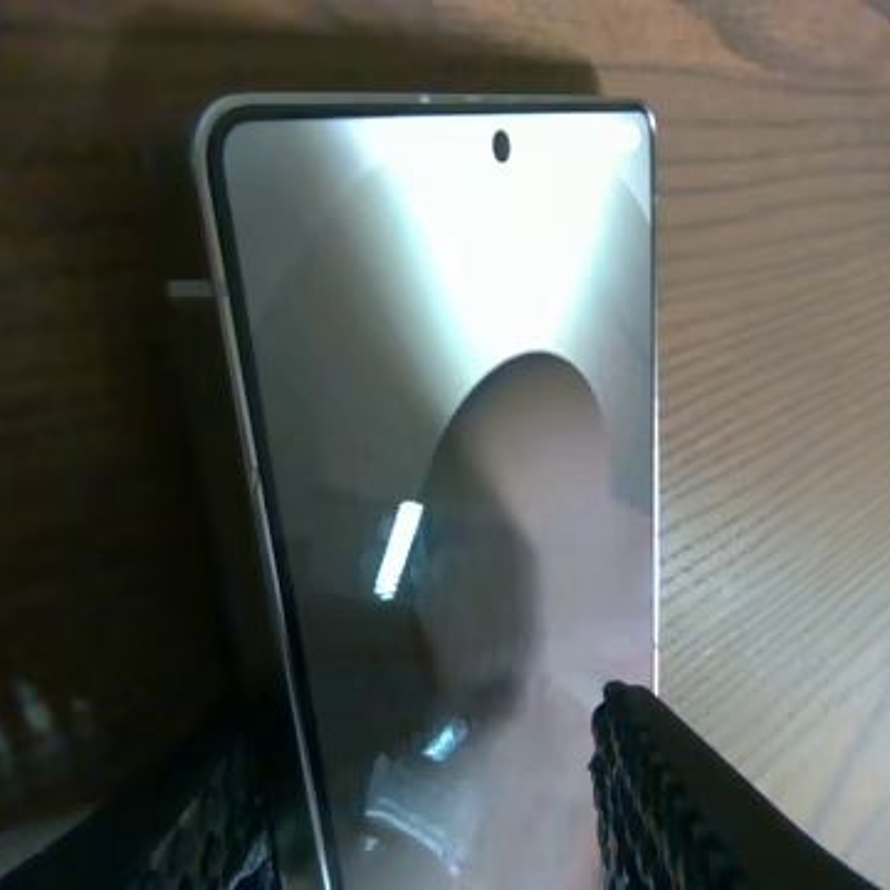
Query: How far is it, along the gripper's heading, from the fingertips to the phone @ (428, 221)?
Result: About 17mm.
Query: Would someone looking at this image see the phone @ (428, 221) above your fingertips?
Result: Yes.
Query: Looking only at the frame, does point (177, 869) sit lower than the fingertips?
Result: Yes.
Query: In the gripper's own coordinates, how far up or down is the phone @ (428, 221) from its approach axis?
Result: 56mm up.
